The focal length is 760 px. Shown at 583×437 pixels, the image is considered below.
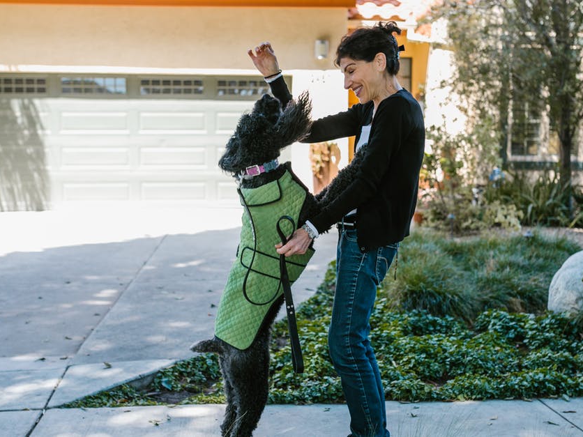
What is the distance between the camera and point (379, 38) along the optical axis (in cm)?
306

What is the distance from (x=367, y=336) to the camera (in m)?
3.25

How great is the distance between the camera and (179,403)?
4.12 m

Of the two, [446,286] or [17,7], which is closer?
[446,286]

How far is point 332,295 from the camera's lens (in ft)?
21.5

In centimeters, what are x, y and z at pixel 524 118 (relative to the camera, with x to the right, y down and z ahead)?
(357, -154, 1145)

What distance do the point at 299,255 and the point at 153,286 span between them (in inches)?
164

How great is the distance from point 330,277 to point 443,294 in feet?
4.59

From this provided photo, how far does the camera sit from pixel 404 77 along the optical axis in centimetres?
1395

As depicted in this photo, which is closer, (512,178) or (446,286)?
(446,286)

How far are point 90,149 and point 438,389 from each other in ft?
30.3

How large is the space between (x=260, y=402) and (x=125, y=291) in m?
3.90

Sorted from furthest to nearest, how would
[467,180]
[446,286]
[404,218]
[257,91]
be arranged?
1. [257,91]
2. [467,180]
3. [446,286]
4. [404,218]

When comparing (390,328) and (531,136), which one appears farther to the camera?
(531,136)

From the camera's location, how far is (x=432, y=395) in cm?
412

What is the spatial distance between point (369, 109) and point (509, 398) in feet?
6.21

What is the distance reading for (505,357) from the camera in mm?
4749

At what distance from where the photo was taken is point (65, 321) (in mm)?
5921

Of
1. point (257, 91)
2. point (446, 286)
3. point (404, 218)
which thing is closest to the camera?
point (404, 218)

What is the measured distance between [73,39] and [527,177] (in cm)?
717

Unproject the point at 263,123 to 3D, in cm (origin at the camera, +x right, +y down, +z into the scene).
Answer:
(-11, -37, 295)

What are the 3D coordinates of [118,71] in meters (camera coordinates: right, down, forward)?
(-2.69, -2.29, 12.00)

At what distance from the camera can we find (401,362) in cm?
474
